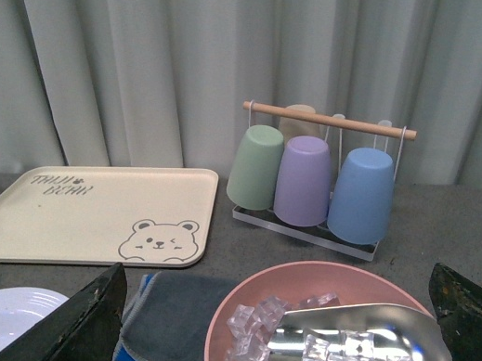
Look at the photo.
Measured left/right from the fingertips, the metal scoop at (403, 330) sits 12.6 cm to the right.
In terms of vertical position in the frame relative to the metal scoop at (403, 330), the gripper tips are further up.
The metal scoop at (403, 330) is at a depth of 30.2 cm.
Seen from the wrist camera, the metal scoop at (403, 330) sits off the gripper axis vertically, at 18.2 cm down.
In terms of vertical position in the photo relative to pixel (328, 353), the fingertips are further up.
